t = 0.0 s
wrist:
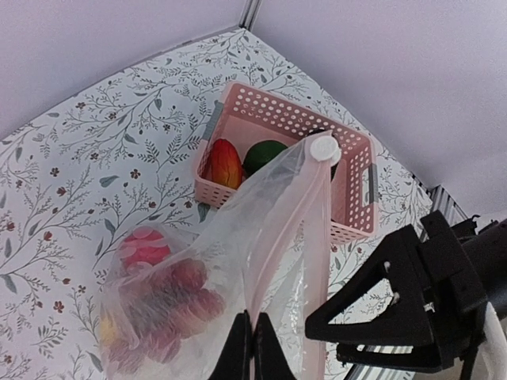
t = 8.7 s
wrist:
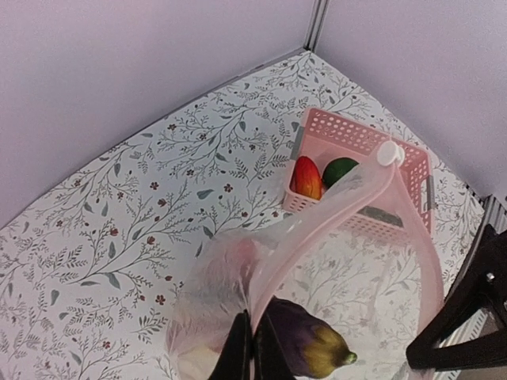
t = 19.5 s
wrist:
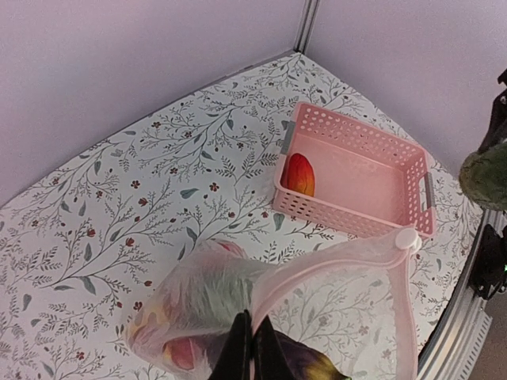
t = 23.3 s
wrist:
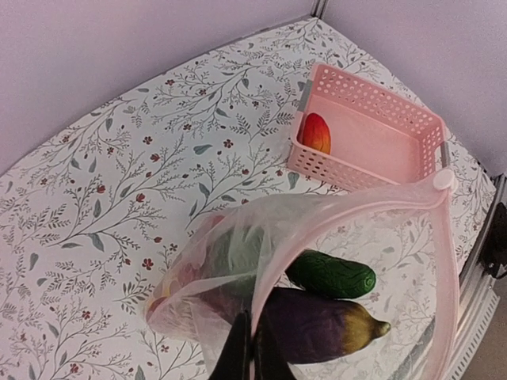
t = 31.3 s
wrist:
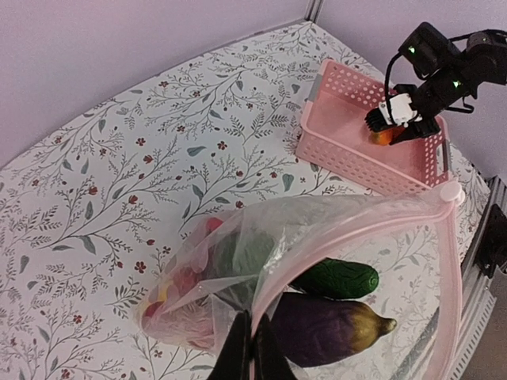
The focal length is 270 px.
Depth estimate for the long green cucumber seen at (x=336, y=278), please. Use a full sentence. The distance between the lens and the long green cucumber seen at (x=336, y=278) is 20.3cm.
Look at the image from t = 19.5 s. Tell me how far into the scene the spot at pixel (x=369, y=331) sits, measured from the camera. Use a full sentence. The range from the camera to the spot at pixel (x=369, y=331) is 36.2cm.
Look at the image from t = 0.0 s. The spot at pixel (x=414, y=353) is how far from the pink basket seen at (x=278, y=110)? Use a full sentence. A string stretched from the pink basket seen at (x=278, y=110) to the spot at pixel (x=414, y=353) would measure 42.6cm.
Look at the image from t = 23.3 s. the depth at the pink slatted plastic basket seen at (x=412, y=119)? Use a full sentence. The distance from the camera to the pink slatted plastic basket seen at (x=412, y=119) is 47.6cm.
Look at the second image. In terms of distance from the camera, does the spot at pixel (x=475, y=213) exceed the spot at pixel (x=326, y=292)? yes
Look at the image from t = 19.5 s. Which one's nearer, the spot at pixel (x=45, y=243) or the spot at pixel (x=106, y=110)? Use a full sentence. Comparing the spot at pixel (x=45, y=243) and the spot at pixel (x=106, y=110), the smaller distance from the camera belongs to the spot at pixel (x=45, y=243).
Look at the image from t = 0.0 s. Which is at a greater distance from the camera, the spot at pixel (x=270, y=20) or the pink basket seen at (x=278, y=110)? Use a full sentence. Looking at the spot at pixel (x=270, y=20) and the pink basket seen at (x=278, y=110), the one further back is the spot at pixel (x=270, y=20).
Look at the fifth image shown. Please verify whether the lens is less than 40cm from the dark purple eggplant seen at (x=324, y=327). yes
